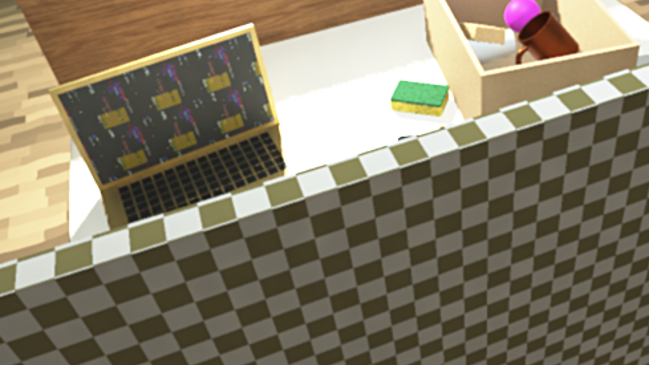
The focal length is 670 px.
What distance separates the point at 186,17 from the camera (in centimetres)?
137.3

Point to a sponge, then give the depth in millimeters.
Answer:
[420, 97], 1196 millimeters

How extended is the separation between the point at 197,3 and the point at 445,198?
3.641 feet

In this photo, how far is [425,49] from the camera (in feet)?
4.442

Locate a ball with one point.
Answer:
(520, 13)

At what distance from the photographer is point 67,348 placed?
1.155ft

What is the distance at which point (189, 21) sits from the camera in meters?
1.380

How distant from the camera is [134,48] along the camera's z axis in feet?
4.555

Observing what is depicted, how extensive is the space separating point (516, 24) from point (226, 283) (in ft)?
3.253

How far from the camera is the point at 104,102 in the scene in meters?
1.090

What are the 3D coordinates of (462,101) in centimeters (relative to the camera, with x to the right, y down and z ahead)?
(24.2, -14.2, 115.0)

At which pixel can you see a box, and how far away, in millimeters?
[483,33], 1185 millimeters

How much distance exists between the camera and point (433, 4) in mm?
1224

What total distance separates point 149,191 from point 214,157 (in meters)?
0.119

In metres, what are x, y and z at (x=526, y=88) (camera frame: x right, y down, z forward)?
(0.315, -0.147, 1.011)

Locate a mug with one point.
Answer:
(546, 40)

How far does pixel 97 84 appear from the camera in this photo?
1.070 metres
